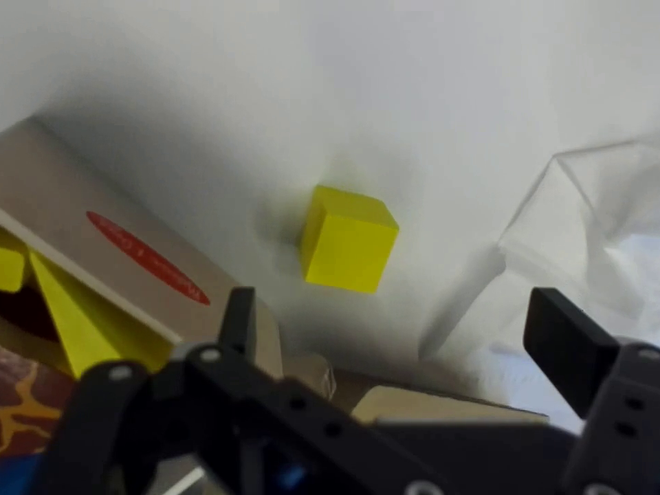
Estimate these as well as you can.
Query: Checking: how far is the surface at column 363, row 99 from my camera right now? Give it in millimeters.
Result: I'd say 187 millimeters.
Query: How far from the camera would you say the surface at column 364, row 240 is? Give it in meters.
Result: It's roughly 0.174 meters from the lens.
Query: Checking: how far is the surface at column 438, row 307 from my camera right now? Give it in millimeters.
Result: Close to 238 millimeters.
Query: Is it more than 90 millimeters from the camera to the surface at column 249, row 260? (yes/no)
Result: Yes.
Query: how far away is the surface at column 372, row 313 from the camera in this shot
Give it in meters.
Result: It's roughly 0.234 meters from the lens.
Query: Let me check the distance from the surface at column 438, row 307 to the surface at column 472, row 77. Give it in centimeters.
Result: About 10.3 centimeters apart.
